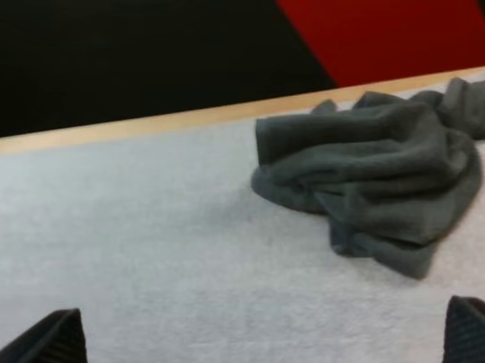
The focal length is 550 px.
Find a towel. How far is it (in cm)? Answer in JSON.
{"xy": [390, 165], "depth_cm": 53.8}
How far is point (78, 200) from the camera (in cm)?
76.9
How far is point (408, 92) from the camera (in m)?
0.691
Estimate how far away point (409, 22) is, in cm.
92.5
